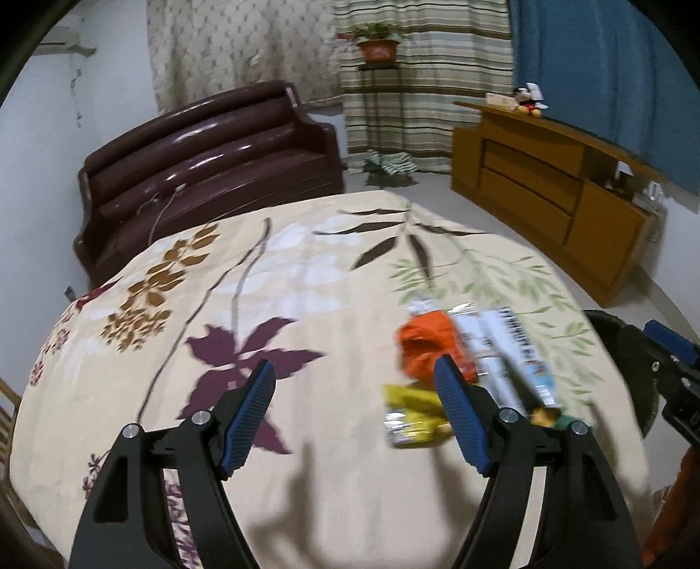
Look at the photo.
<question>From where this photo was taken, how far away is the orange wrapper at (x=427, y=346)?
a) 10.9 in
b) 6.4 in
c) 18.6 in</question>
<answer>b)</answer>
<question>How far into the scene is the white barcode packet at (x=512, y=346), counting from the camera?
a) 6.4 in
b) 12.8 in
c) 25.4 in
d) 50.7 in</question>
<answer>a)</answer>
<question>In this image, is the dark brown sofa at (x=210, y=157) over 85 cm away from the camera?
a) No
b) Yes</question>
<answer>b)</answer>
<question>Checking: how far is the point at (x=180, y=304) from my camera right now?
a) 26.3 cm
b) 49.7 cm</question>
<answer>a)</answer>
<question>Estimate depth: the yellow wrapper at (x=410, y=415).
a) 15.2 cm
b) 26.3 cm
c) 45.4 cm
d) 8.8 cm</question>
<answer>a)</answer>
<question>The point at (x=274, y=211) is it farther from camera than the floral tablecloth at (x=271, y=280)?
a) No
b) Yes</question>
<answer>b)</answer>
